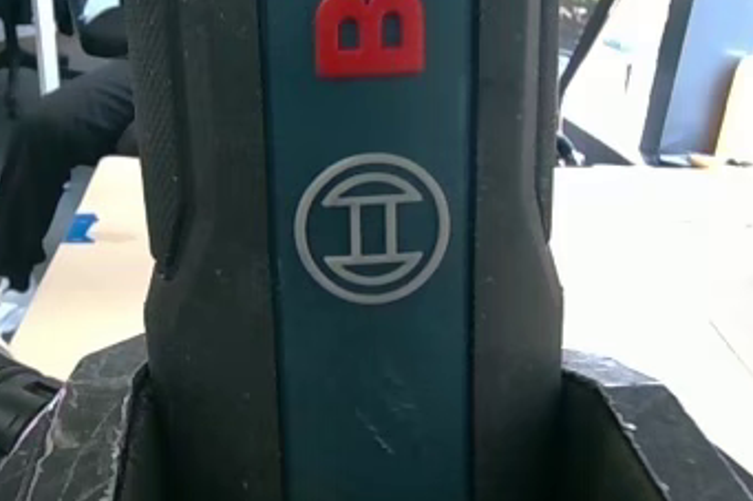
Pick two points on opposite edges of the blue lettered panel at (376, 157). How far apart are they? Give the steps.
Actual span ~ 1.5 cm
Edges: (270, 157), (471, 157)
Span in the image = 471 - 270 = 201 px
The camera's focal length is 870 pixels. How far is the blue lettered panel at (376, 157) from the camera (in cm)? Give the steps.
Depth = focal length * actual span / span in the image = 870 * 1.5 / 201 = 6.5 cm
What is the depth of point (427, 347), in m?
0.069
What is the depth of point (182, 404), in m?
0.074
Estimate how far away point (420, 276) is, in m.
0.068
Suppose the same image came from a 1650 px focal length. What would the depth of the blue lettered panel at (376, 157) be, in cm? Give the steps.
Depth = focal length * actual span / span in the image = 1650 * 1.5 / 201 = 12.3 cm
